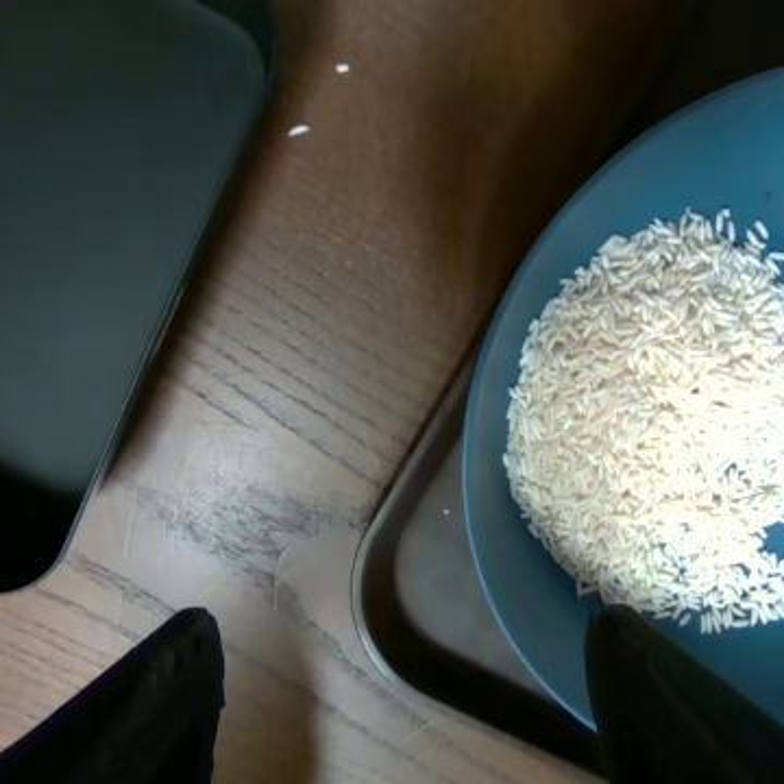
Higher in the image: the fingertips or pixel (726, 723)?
the fingertips
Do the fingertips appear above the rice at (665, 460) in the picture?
no
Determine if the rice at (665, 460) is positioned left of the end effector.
no
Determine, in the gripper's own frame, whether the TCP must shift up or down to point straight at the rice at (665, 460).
down
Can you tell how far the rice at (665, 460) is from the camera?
about 22.6 cm
